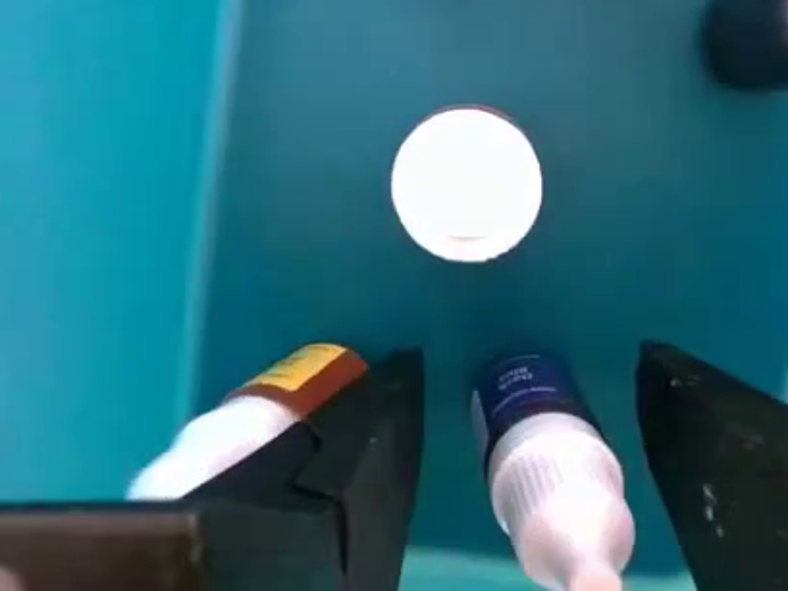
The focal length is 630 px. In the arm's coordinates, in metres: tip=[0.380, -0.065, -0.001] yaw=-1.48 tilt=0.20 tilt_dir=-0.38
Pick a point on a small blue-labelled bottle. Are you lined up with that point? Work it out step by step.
Small blue-labelled bottle: at (544, 459)
Where the gripper would land: (525, 359)
Error right in the image ≈ -0.003 m
Error up in the image ≈ -0.002 m
Image right, in the arm's axes = (cos(yaw), sin(yaw)) = (cos(-1.48), sin(-1.48)) = (0.091, -0.996)
Image up, in the arm's axes = (-sin(yaw), cos(yaw)) = (0.996, 0.091)
Move = error right × image right + error up × image up = -0.003 × (0.091, -0.996) + (-0.002) × (0.996, 0.091) = (-0.002, 0.003) m
Goal = tip + move = (0.380, -0.065) + (-0.002, 0.003) = (0.378, -0.062) m
Length of the move = √((-0.002)² + 0.003²) = 0.004 m
Lined up (within 0.02 m)? 0.004 < 0.02, so yes
